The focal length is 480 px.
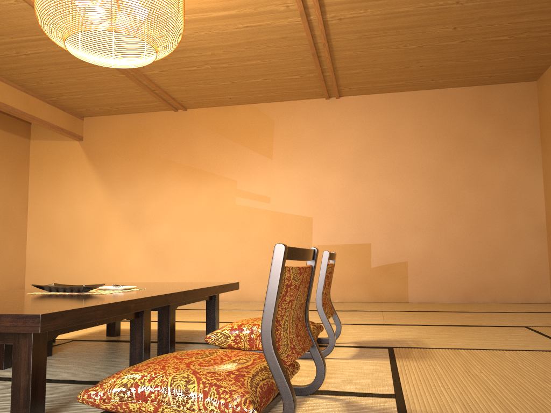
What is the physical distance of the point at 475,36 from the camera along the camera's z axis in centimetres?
433

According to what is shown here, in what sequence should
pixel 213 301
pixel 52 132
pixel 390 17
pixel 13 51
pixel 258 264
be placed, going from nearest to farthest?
1. pixel 213 301
2. pixel 390 17
3. pixel 13 51
4. pixel 258 264
5. pixel 52 132

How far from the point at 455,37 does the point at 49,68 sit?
4.00m

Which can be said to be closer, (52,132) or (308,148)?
(308,148)

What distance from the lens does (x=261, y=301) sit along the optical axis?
19.2 ft

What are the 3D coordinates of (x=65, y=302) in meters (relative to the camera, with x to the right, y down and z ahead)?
(-0.75, 0.31, 1.71)

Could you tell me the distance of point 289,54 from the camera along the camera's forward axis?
4640 mm

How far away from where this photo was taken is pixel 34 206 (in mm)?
6615

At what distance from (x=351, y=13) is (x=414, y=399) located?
10.5 feet

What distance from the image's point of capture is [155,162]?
248 inches

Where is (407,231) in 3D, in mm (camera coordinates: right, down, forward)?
(1537, 181, 5574)

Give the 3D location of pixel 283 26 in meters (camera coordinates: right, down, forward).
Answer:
(0.07, -1.63, 4.09)

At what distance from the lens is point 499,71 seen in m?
5.13

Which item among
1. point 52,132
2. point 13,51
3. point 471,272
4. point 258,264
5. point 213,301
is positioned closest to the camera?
point 213,301

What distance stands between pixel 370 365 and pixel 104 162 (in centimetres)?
523

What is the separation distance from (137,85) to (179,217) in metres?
1.71

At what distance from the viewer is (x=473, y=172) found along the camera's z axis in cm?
548

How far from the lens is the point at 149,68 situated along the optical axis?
195 inches

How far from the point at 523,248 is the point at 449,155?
4.34 feet

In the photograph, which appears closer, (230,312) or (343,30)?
(343,30)

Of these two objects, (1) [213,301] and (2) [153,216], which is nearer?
(1) [213,301]

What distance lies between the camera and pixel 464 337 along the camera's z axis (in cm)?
298

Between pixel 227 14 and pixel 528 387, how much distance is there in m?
3.37
